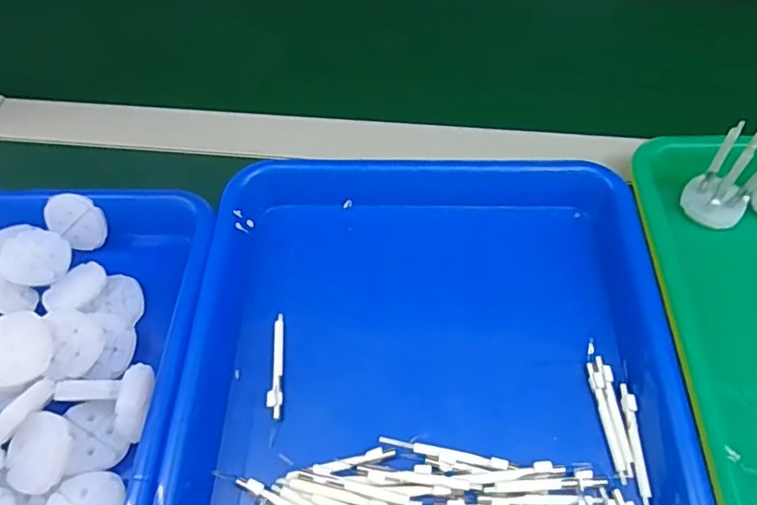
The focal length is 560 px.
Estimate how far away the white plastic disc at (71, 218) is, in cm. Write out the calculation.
Opposite edges: (44, 220), (106, 221)
Real size: about 3.9 cm
Size in pixels = sqrt((106 - 44)^2 + (221 - 220)^2) = 62 px
Distance from the camera = focal length * real size / size in pixels = 560 * 3.9 / 62 = 35.2 cm
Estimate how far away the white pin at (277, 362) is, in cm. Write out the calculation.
Opposite edges: (278, 314), (276, 421)
Real size: about 5.9 cm
Size in pixels = sqrt((278 - 276)^2 + (421 - 314)^2) = 107 px
Distance from the camera = focal length * real size / size in pixels = 560 * 5.9 / 107 = 30.9 cm
